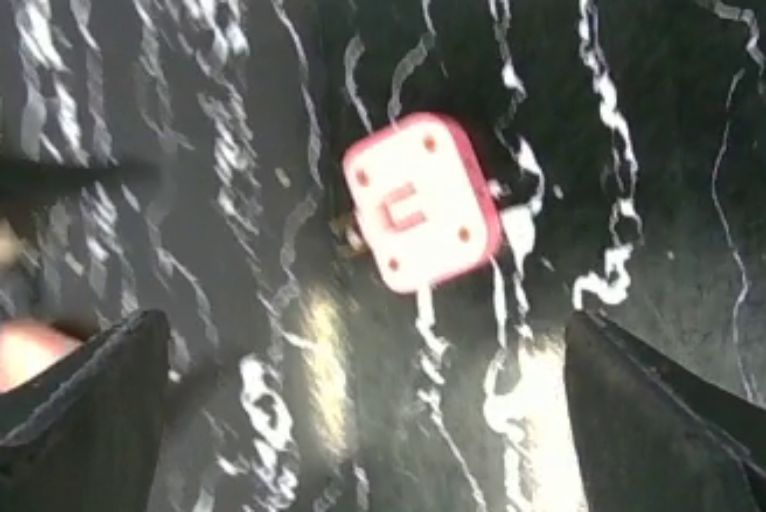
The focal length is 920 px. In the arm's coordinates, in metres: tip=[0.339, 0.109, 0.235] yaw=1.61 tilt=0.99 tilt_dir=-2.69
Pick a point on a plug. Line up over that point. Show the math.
Plug: at (419, 202)
Going straight down, the gripper lands at: (689, 264)
Offset right in the image ≈ -0.106 m
Offset up in the image ≈ 0.024 m
Image right, in the arm's axes = (cos(yaw), sin(yaw)) = (cos(1.61), sin(1.61)) = (-0.039, 0.999)
Image up, in the arm's axes = (-sin(yaw), cos(yaw)) = (-0.999, -0.039)
Move = offset right × image right + offset up × image up = -0.106 × (-0.039, 0.999) + 0.024 × (-0.999, -0.039) = (-0.020, -0.107) m
Target = tip + move = (0.339, 0.109) + (-0.020, -0.107) = (0.319, 0.002) m
Distance to move = √((-0.020)² + (-0.107)²) = 0.109 m
Lined up to begin with (within 0.02 m)? 0.109 ≥ 0.02, so no
